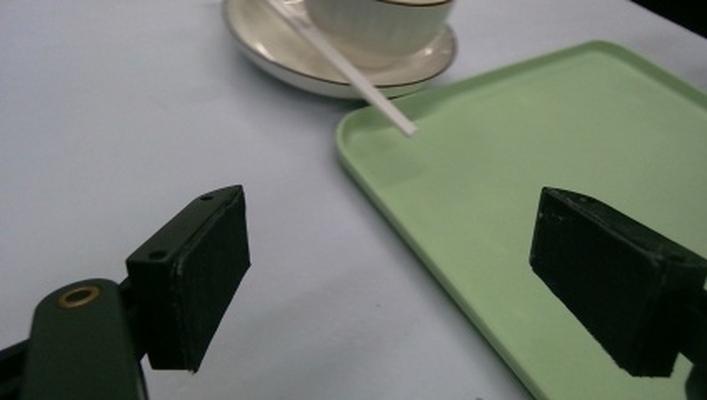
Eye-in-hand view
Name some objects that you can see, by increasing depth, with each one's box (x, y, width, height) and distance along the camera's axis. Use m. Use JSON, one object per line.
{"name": "white cup", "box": [305, 0, 149, 68], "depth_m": 0.236}
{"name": "white saucer", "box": [223, 0, 234, 98], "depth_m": 0.288}
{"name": "green tray", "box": [337, 42, 370, 358], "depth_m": 0.312}

